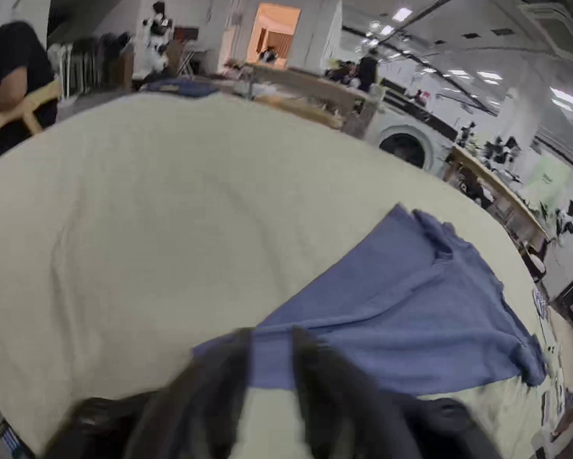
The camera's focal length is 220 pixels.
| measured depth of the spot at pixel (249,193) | 0.347m. |
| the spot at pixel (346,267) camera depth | 0.288m. |
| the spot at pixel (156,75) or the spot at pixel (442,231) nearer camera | The spot at pixel (442,231). |
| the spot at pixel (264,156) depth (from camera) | 0.464m. |
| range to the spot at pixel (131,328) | 0.155m. |
